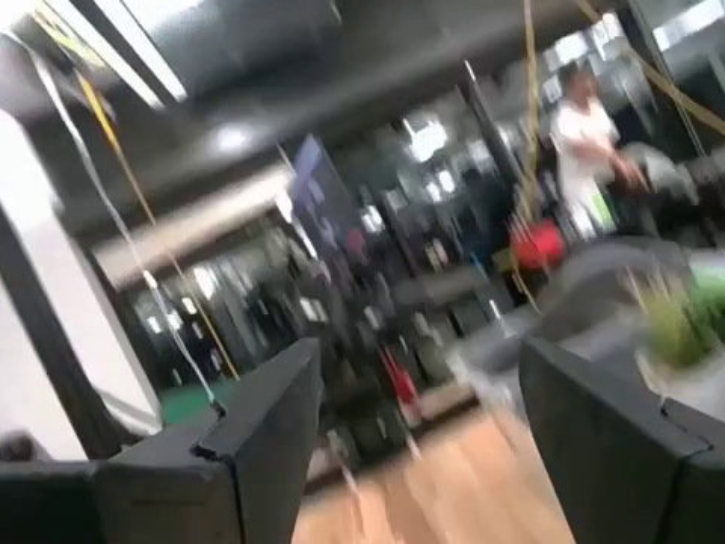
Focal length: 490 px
[request] How far back from the lens is the spot at <684, 136>? I need it in cm. No need to be exact. Say it as you would aloud.
[reply] Four hundred one centimetres.
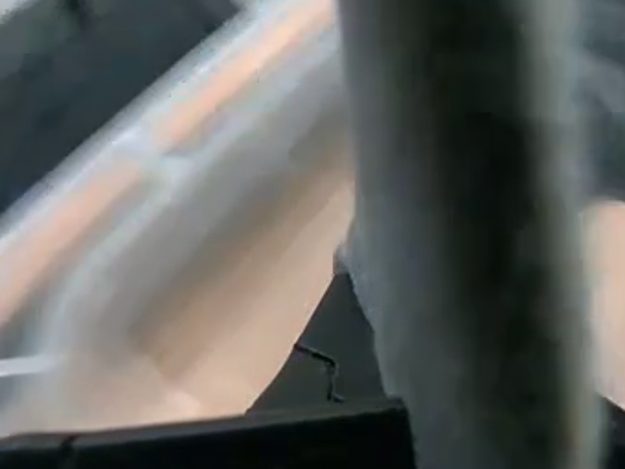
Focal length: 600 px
[request] How far back from the lens is the spot at <81, 241>? I need it in cm. No need to be exact. Say it as you would aloud.
[reply] Twenty-three centimetres.
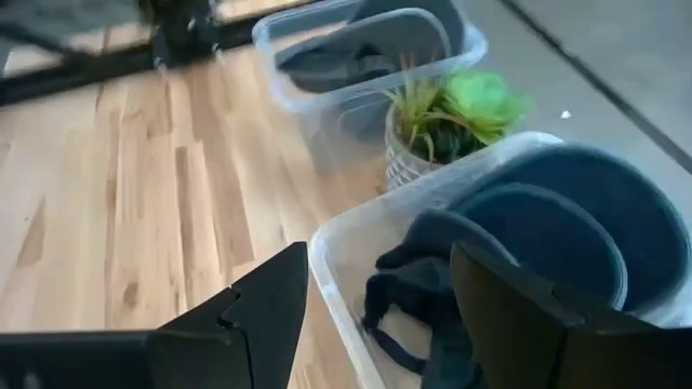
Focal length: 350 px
[request] How far back from the lens is the potted green plant seen at <454, 113>? I need it in cm. No need to be exact. Say it as you would aloud.
[reply] Thirty-three centimetres.
